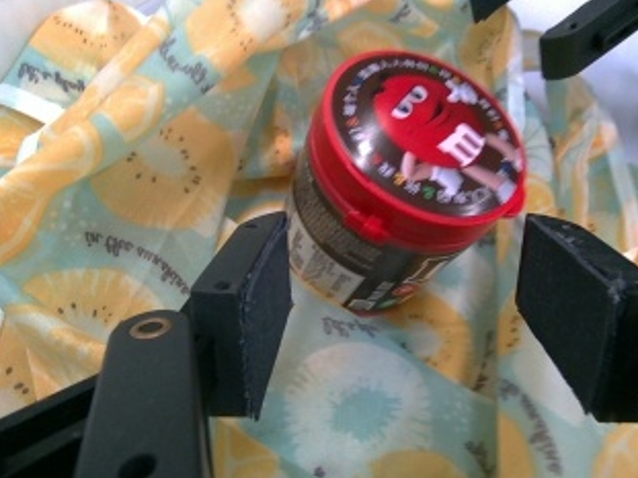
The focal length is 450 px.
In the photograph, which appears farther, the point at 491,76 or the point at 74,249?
the point at 491,76

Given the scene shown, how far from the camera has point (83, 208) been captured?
5.06 inches

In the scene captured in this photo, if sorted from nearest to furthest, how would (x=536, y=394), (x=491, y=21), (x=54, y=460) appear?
(x=54, y=460) < (x=536, y=394) < (x=491, y=21)

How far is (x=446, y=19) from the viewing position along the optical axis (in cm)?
20.1

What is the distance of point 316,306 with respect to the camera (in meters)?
0.155

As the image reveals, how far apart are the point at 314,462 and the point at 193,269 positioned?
0.069 m

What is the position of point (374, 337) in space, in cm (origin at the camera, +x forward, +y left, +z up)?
(15.2, -1.9, -3.4)

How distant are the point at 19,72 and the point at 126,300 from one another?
101 millimetres

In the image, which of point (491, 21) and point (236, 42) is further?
point (491, 21)

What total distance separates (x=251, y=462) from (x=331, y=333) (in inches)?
2.07

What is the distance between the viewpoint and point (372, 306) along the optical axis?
0.531 feet

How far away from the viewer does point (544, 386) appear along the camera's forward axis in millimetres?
124

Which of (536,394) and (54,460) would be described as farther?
(536,394)

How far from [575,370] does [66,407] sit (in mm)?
85

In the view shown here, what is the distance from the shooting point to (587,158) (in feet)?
0.597

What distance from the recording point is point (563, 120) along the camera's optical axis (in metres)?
0.197

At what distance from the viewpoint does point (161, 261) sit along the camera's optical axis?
13.5 centimetres

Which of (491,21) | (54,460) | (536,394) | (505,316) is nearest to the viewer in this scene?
(54,460)

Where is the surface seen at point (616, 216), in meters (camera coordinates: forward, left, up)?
(0.166, -0.119, 0.009)

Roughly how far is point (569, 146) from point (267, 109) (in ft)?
0.440

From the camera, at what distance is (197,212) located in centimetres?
14.6

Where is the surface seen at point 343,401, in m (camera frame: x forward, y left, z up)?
(0.140, -0.008, -0.051)

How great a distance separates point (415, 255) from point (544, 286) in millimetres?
43
